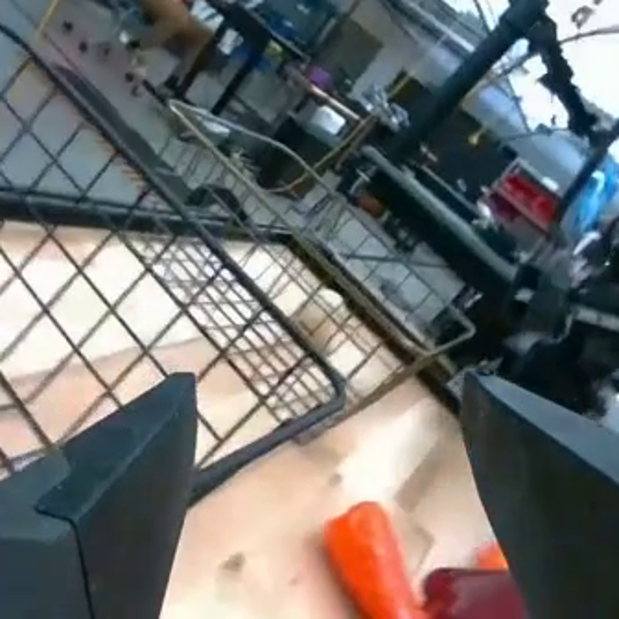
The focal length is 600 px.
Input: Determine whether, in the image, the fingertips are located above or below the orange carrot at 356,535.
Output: above
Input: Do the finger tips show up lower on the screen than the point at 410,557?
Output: no
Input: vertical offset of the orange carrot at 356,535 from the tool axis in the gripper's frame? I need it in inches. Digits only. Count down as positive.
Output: 8
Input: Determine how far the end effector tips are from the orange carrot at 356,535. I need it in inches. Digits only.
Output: 11
